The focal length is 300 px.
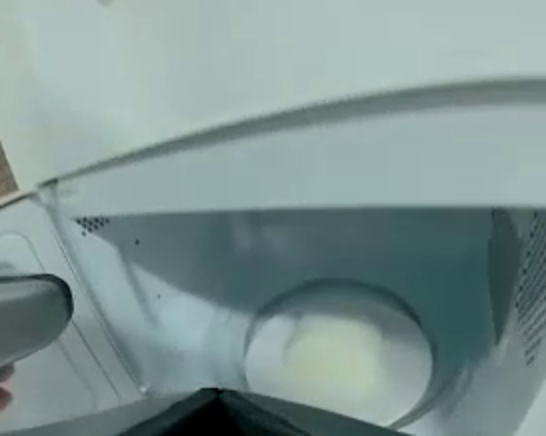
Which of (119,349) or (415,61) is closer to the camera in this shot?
(119,349)

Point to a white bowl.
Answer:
(341, 353)

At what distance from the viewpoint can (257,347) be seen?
0.926 feet

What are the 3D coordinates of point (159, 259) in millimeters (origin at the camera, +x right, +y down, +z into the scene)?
(-115, 41, 290)

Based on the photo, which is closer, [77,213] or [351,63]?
[77,213]

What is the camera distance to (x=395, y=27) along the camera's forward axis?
327mm

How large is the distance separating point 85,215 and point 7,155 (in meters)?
0.726

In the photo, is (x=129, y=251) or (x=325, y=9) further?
(x=325, y=9)

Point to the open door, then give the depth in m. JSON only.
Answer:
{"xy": [55, 371], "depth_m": 0.191}

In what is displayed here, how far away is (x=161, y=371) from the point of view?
0.270 meters

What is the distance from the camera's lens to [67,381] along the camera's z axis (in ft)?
0.651

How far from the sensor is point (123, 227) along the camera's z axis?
0.801 ft

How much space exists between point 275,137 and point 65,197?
0.165m

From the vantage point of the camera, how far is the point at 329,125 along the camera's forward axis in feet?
0.271

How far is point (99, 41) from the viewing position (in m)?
0.492

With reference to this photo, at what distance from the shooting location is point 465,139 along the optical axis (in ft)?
0.224

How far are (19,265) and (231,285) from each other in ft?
0.801

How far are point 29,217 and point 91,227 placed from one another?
0.159ft

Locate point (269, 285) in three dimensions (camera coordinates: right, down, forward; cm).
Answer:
(-0.4, 8.3, 37.0)
